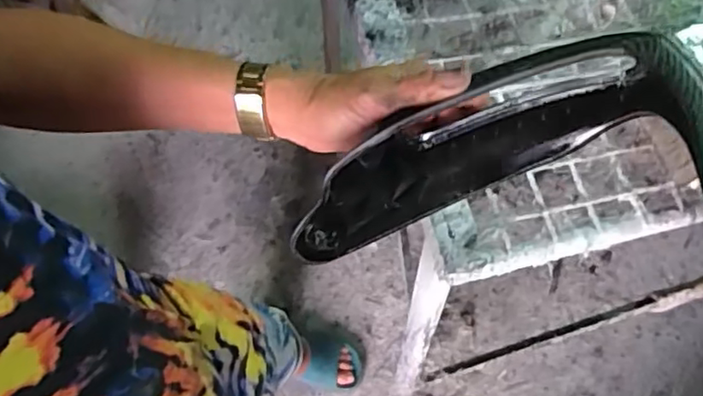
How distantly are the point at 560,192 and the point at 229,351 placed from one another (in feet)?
1.338

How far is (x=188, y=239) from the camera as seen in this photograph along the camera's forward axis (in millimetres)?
1585

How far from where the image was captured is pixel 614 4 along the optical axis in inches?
33.42

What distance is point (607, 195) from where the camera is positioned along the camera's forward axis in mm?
719

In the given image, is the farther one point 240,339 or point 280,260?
point 280,260

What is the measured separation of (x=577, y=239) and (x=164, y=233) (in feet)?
3.815

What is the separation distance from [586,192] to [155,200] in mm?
1197

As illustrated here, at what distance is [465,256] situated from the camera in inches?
25.99

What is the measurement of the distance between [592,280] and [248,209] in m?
0.893

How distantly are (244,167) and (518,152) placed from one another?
1.330 metres

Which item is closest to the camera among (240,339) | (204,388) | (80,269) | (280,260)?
(80,269)

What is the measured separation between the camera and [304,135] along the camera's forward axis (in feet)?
1.352

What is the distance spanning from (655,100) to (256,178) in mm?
1383

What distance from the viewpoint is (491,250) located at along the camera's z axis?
0.673 metres

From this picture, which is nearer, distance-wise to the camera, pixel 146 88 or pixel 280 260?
pixel 146 88

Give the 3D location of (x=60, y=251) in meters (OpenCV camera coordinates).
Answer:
(-0.166, 0.031, 0.366)

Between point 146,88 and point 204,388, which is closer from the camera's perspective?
point 146,88

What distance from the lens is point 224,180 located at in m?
1.653

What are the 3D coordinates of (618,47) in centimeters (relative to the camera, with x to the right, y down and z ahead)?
(13.8, -7.7, 31.6)

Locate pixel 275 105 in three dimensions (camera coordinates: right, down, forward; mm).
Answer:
(-48, -59, 402)

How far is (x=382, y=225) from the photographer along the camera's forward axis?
409 millimetres

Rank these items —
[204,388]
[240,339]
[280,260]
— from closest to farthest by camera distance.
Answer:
1. [204,388]
2. [240,339]
3. [280,260]

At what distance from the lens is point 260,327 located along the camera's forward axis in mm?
779
